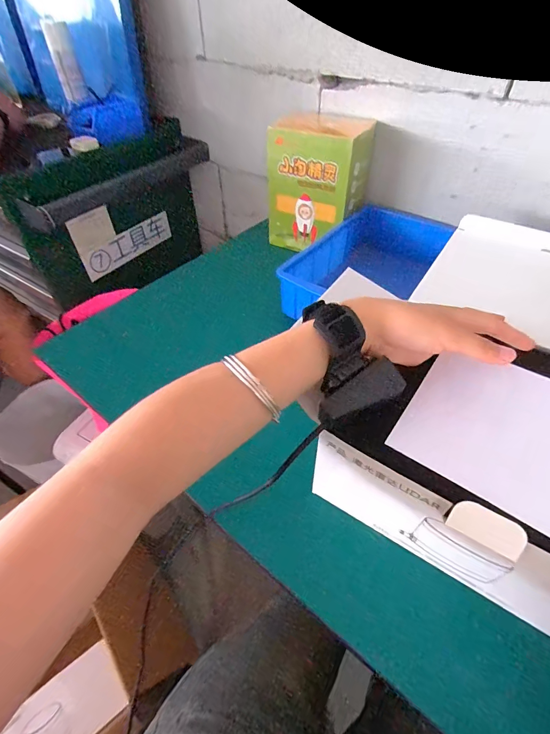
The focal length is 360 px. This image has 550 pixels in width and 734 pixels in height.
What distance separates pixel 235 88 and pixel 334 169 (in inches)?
14.52

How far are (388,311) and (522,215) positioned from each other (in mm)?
444

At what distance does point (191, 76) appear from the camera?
0.825 meters

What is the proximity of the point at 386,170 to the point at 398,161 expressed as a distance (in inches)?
1.07

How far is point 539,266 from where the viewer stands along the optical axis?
18.45 inches

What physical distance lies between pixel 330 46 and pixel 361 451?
2.234 ft

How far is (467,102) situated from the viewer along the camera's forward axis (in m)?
0.527

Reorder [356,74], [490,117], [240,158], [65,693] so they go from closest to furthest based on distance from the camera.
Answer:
[490,117], [356,74], [65,693], [240,158]

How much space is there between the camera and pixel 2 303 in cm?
99.2

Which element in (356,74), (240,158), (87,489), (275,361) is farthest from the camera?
(240,158)

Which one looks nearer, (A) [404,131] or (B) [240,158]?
(A) [404,131]

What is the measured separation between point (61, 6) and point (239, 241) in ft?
3.039

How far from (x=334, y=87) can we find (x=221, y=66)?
28.6 centimetres

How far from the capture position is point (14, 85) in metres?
0.983

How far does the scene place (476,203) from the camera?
0.604 metres

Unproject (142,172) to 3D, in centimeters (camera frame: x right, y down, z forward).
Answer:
(-30.9, -45.2, 84.7)

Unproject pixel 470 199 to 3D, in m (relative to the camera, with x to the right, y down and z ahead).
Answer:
(0.325, -0.279, 0.607)

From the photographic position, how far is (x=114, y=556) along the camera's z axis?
0.216 metres

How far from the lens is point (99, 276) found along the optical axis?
0.887 m

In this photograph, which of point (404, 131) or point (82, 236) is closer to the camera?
point (404, 131)

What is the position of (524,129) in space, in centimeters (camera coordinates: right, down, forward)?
(34.7, -33.0, 50.6)

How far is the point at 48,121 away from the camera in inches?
37.23

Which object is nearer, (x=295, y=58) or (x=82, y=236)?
(x=295, y=58)
